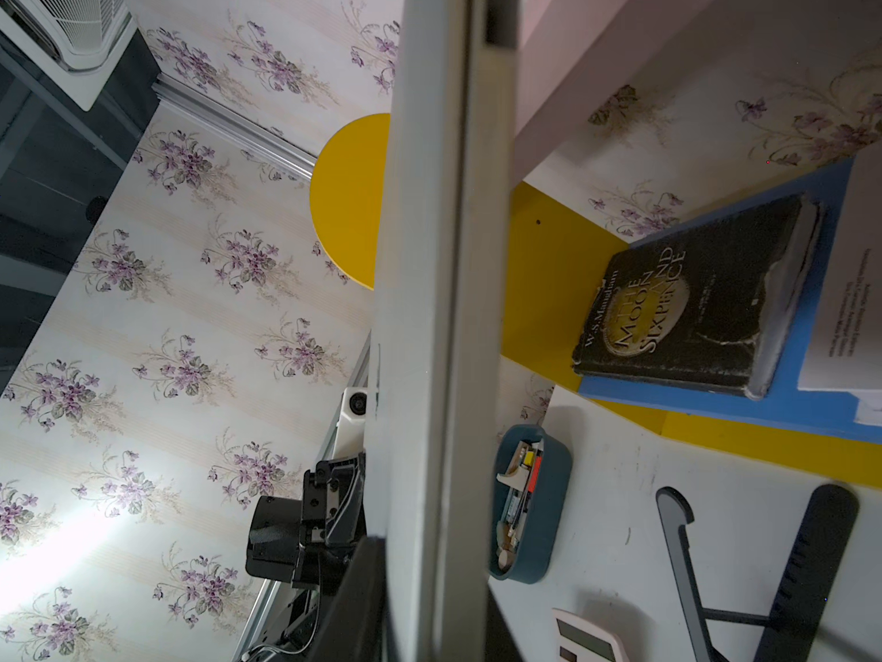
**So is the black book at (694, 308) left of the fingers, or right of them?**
From what I can see, right.

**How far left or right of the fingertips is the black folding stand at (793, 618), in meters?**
About 0.32 m to the right, I think.

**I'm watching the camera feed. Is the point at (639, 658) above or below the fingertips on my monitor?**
In the photo, the point at (639, 658) is below the fingertips.

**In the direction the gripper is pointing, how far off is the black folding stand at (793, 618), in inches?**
The black folding stand at (793, 618) is 5 in ahead.

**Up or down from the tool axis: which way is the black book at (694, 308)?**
To aim directly at the black book at (694, 308), the end effector must shift, in its own frame, down.

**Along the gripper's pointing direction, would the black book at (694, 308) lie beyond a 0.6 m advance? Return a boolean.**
False

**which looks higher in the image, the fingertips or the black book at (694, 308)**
The black book at (694, 308) is higher in the image.

